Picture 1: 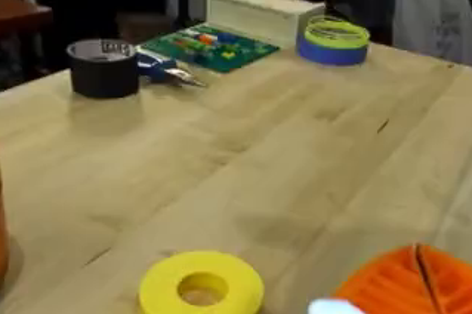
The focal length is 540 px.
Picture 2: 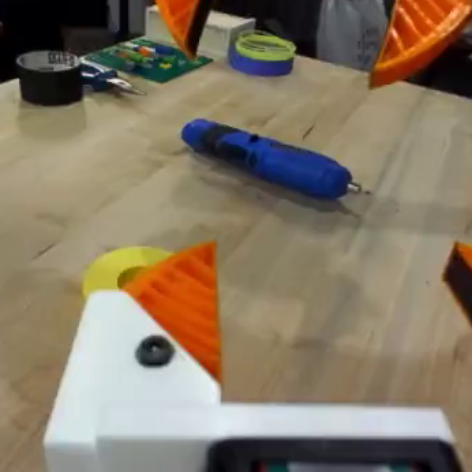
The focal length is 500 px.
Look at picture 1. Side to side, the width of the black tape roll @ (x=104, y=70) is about 7.7 cm.
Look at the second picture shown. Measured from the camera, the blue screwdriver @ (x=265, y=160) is 54.6 cm away.
